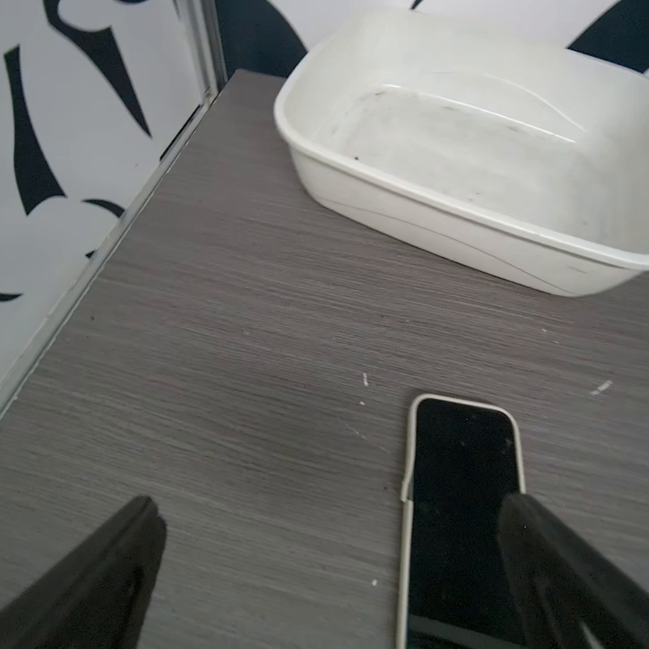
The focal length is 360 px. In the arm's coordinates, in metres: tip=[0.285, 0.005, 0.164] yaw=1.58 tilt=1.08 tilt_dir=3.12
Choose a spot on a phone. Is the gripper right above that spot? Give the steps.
Phone: at (457, 609)
Spot straight below the gripper: (310, 555)
Gap right in the image ≈ 0.084 m
Gap up in the image ≈ -0.025 m
Image right, in the arm's axes = (cos(yaw), sin(yaw)) = (cos(1.58), sin(1.58)) = (-0.009, 1.000)
Image up, in the arm's axes = (-sin(yaw), cos(yaw)) = (-1.000, -0.009)
Move = gap right · image right + gap up · image up = 0.084 · (-0.009, 1.000) + (-0.025) · (-1.000, -0.009) = (0.024, 0.084) m
New position = tip + move = (0.285, 0.005) + (0.024, 0.084) = (0.309, 0.089) m
Length of the move = √(0.024² + 0.084²) = 0.087 m
Lined up (within 0.02 m)? 0.087 ≥ 0.02, so no
